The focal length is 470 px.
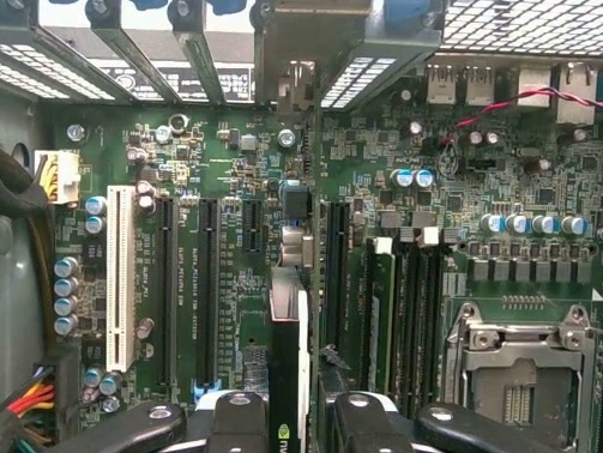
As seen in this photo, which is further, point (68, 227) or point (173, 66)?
point (68, 227)

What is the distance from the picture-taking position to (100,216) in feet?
0.707

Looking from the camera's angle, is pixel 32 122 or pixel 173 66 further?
pixel 32 122

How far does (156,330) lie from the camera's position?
0.733 ft

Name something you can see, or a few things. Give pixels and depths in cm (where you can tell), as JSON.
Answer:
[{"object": "gpu", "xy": [288, 331]}, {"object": "motherboard", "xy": [246, 163], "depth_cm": 22.5}, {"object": "open metal cpu socket", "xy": [516, 367], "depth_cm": 24.3}]

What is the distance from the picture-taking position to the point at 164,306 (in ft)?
0.732

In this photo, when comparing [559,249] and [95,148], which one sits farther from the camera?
[559,249]

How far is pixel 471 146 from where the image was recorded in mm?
232

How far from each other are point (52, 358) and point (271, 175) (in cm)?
13.1

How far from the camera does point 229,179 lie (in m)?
0.225

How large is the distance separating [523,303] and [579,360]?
0.039 meters

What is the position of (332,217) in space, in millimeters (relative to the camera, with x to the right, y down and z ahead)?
(14, -4, 226)

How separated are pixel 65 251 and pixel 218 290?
0.076 meters

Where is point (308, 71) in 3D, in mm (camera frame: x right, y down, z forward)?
(2, -49, 149)

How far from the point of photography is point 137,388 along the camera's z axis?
0.743ft

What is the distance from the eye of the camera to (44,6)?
0.110 m

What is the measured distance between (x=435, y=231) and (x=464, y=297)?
0.145ft

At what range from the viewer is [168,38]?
0.409ft
